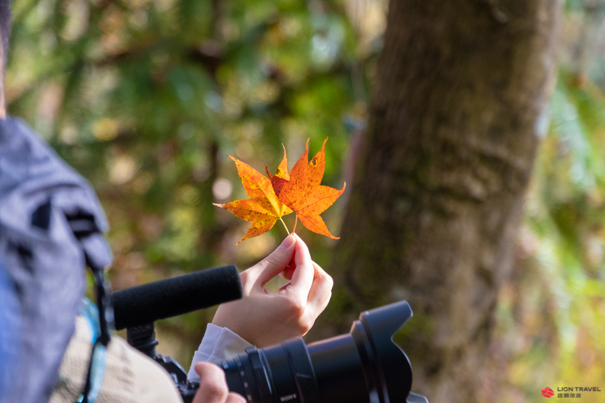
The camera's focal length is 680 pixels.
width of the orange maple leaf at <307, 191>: 7.1 cm
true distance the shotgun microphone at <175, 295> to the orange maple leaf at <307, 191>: 17.7 cm
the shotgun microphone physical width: 3.4 cm
